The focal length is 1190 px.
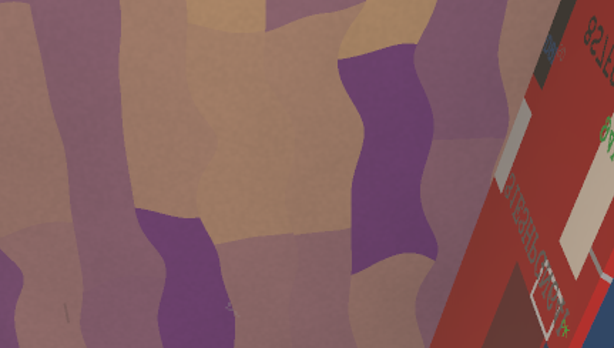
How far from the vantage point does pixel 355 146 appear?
0.15 meters

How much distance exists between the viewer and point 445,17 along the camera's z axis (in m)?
0.14

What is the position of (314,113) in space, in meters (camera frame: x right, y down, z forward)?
(0.001, -0.007, 0.147)

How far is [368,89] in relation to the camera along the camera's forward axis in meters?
0.15

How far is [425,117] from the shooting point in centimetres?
14.9

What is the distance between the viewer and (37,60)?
142 millimetres

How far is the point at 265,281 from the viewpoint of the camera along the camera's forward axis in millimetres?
160

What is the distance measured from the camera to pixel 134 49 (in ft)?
0.47

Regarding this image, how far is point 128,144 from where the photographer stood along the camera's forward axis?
14.8cm

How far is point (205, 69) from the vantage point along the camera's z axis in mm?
144

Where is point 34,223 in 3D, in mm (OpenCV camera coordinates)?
(-36, 6, 153)
